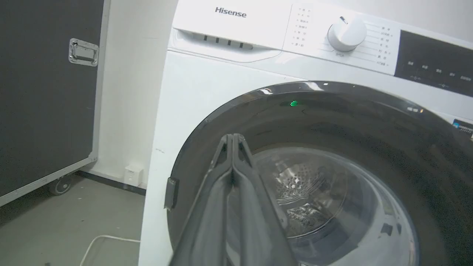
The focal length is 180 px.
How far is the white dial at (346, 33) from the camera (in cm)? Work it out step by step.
True size ≈ 5.2 cm
Endpoints: (336, 22), (358, 45)
Size in the image = √((358 - 336)² + (45 - 22)²) = 32 px
Depth = focal length · true size / size in the image = 180 · 5.2 / 32 = 29.2 cm
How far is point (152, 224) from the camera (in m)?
0.394
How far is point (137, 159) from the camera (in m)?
1.014
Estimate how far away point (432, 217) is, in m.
0.275
